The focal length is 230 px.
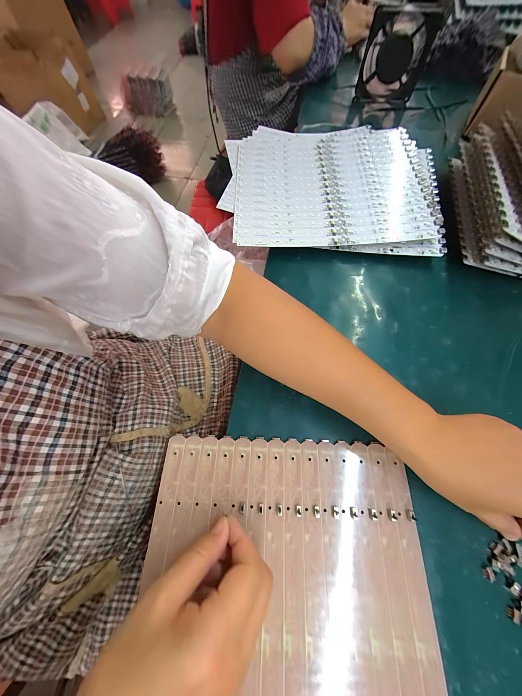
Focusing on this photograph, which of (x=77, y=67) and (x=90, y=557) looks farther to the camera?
(x=77, y=67)

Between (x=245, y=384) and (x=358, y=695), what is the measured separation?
0.251 meters

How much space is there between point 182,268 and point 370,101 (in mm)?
720

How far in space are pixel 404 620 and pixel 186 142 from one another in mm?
2816

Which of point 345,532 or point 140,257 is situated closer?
point 140,257

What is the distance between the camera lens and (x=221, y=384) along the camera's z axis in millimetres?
350

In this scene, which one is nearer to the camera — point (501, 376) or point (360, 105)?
point (501, 376)

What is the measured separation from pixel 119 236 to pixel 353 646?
341 millimetres

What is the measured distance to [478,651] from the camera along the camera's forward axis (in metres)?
0.183

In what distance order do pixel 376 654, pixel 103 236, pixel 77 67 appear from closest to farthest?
1. pixel 103 236
2. pixel 376 654
3. pixel 77 67

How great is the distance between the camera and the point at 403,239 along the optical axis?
0.327 meters

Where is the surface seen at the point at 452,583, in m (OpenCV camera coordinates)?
(0.167, 0.206, 0.198)

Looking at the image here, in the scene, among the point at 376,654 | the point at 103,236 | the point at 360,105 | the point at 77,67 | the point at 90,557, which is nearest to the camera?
the point at 103,236

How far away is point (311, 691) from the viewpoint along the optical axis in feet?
0.555

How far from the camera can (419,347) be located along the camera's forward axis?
0.933 feet

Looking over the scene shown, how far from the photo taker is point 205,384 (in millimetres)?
353

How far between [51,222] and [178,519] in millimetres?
242

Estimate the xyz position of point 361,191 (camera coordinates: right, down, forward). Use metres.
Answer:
(0.161, -0.252, 0.365)

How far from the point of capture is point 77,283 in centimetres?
13.7

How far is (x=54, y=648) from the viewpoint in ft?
0.736

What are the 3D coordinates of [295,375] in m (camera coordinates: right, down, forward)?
(0.032, 0.025, 0.211)

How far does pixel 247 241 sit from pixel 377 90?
24.03 inches

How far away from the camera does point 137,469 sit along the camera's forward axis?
0.247 metres
